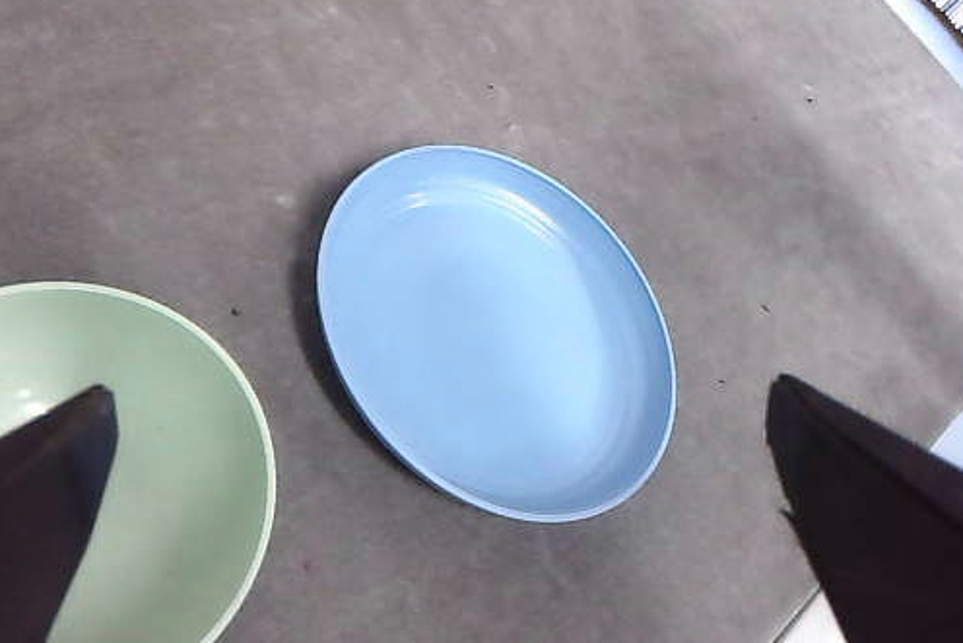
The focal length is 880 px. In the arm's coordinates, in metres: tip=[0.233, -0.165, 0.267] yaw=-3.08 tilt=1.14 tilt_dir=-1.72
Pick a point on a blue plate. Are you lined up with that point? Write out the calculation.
Blue plate: at (494, 323)
Going straight down, the gripper lands: below the picture
Gap right in the picture: about 0.132 m
Gap up in the picture: about 0.195 m
Picture right, in the arm's axes = (cos(yaw), sin(yaw)) = (cos(-3.08), sin(-3.08)) = (-0.998, -0.062)
Picture up, in the arm's axes = (-sin(yaw), cos(yaw)) = (0.062, -0.998)
Move = gap right * picture right + gap up * picture up = 0.132 * (-0.998, -0.062) + 0.195 * (0.062, -0.998) = (-0.120, -0.203) m
Goal = tip + move = (0.233, -0.165) + (-0.120, -0.203) = (0.113, -0.368) m
Distance to move = sqrt((-0.120)^2 + (-0.203)^2) = 0.236 m
Lined up (within 0.02 m)? 0.236 >= 0.02, so no
